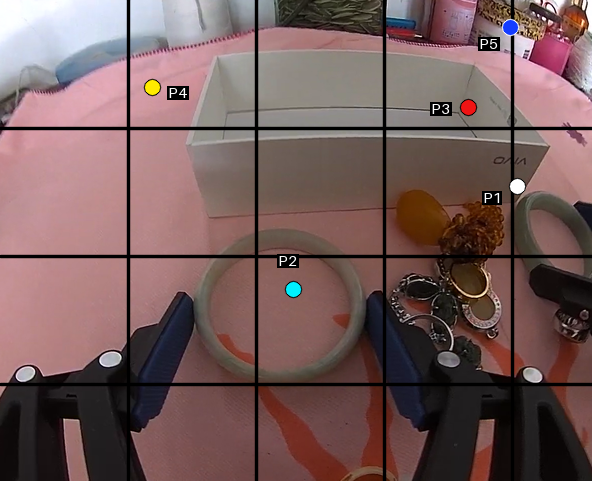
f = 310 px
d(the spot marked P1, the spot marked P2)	14.0 centimeters.
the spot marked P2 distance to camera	13.2 centimeters.
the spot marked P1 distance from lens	14.6 centimeters.
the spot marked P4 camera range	21.7 centimeters.
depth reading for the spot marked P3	19.2 centimeters.
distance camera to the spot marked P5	23.5 centimeters.
